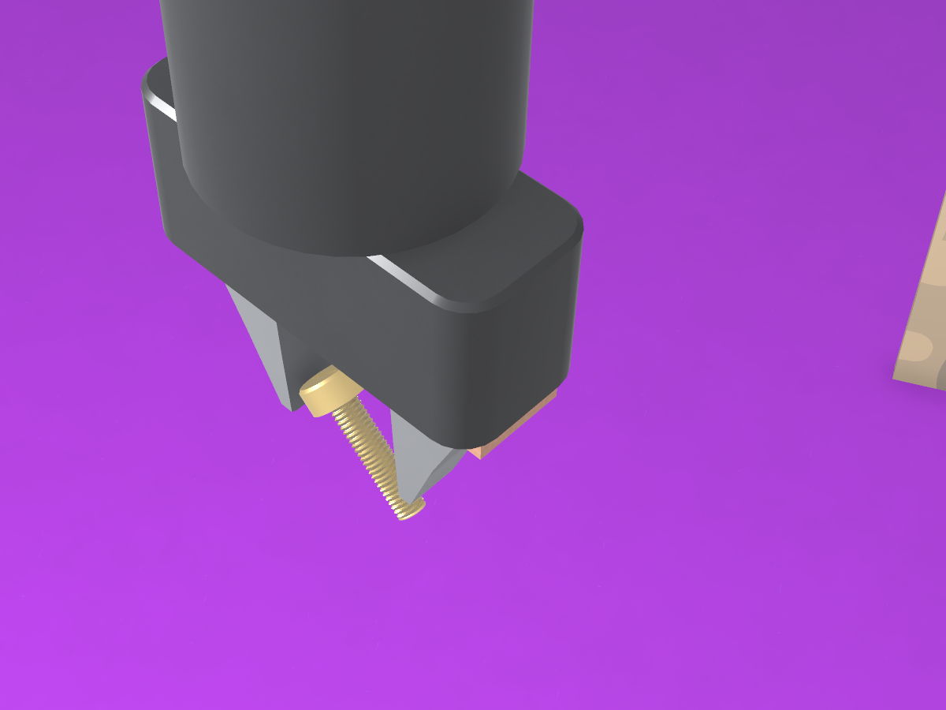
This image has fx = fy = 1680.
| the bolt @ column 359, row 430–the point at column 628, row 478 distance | 140 centimetres |
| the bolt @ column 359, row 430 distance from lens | 40 centimetres |
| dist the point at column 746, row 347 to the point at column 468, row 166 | 163 centimetres |
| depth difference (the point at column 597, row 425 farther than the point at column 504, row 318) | 152 centimetres |
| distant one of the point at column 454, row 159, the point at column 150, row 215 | The point at column 150, row 215 |
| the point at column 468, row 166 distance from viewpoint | 30 centimetres |
